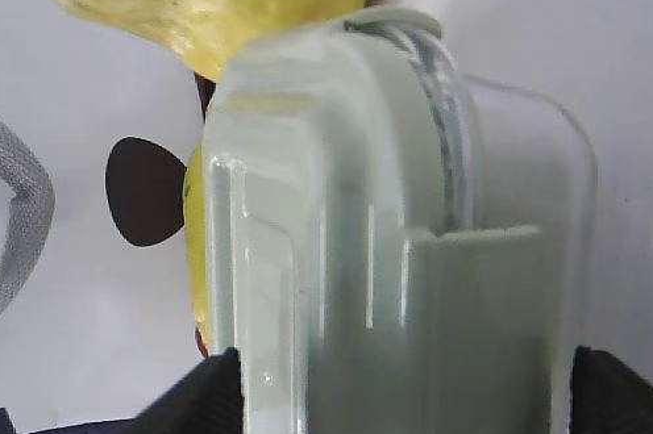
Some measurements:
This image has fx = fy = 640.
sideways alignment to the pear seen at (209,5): 5.0 cm to the left
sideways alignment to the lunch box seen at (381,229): 0.3 cm to the left
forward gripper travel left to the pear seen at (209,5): 8.8 cm
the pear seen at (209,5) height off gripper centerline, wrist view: 6.3 cm up
